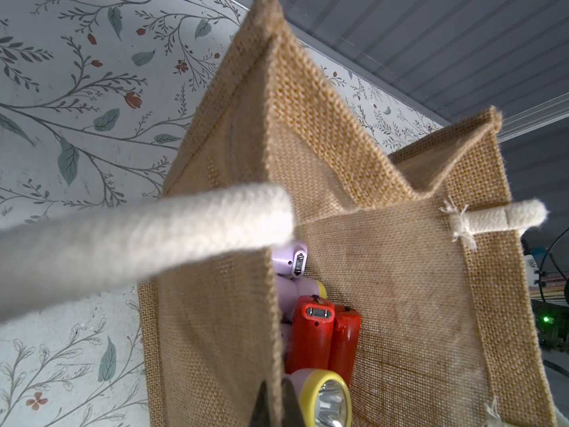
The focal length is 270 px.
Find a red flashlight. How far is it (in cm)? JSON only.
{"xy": [310, 333], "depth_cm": 24.1}
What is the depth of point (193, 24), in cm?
33.4
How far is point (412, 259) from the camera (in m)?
0.218
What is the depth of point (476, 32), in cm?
46.1
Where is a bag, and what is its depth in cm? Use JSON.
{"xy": [449, 358], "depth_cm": 20.5}
